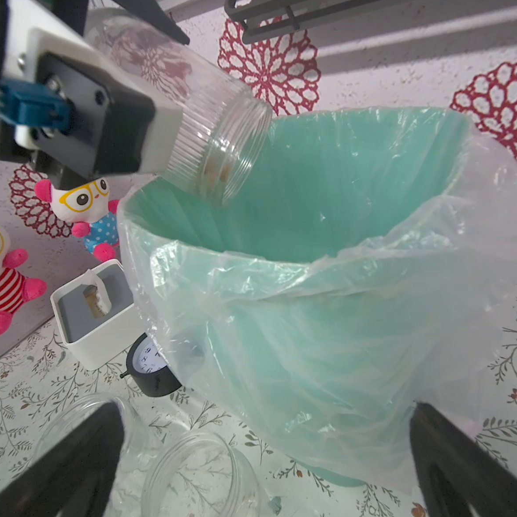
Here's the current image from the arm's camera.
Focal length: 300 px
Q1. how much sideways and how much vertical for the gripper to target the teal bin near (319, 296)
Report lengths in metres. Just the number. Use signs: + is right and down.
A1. [+0.019, -0.022]

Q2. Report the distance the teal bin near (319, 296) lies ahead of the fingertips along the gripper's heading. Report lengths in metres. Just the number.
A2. 0.034

